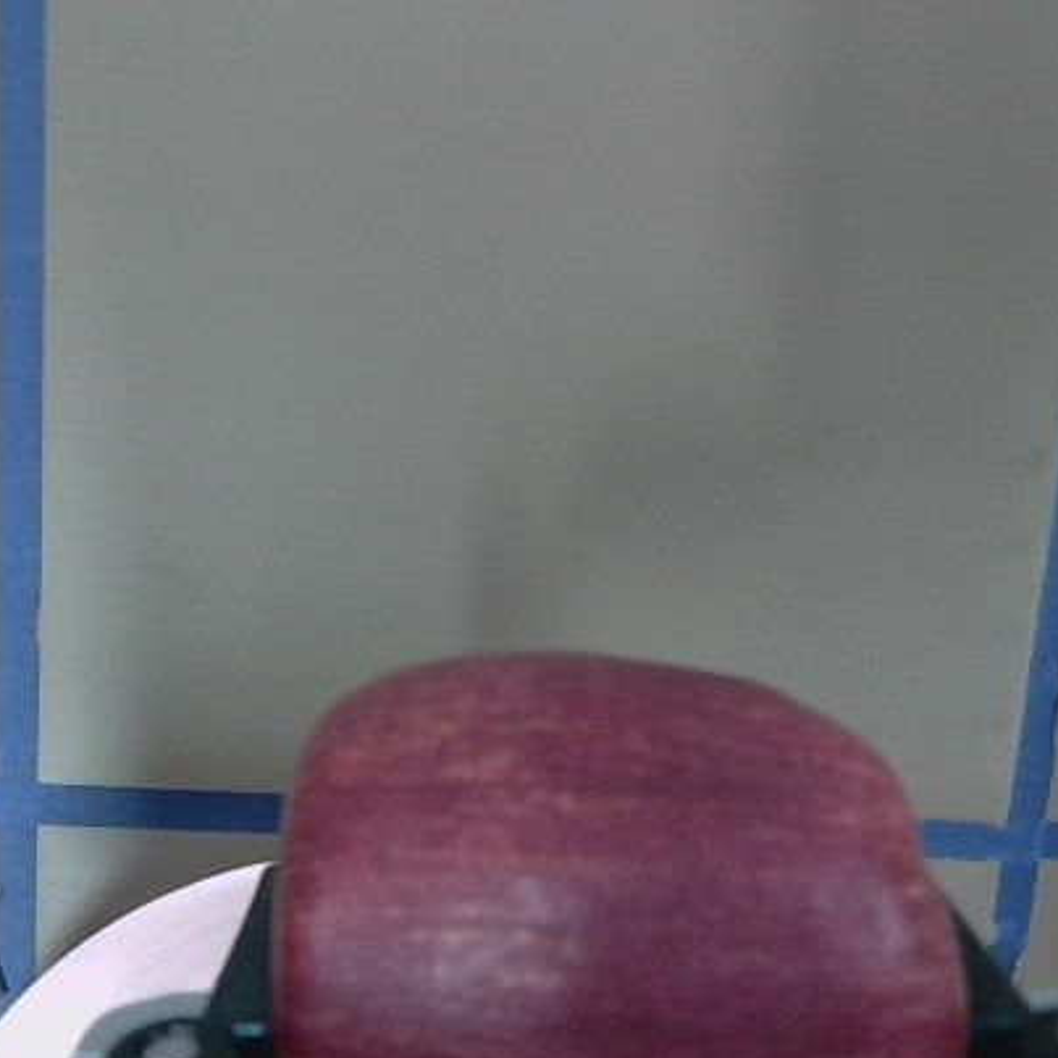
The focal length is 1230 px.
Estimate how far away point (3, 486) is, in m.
0.267
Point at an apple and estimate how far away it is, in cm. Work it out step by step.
Location: (620, 991)
Edges: (276, 956), (959, 956)
Apparent size = 959 - 276 = 683 px
Actual size ≈ 6.6 cm
Depth = focal length × actual size / apparent size = 1230 × 6.6 / 683 = 11.9 cm
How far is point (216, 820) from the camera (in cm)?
28.4
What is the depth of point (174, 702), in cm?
27.9
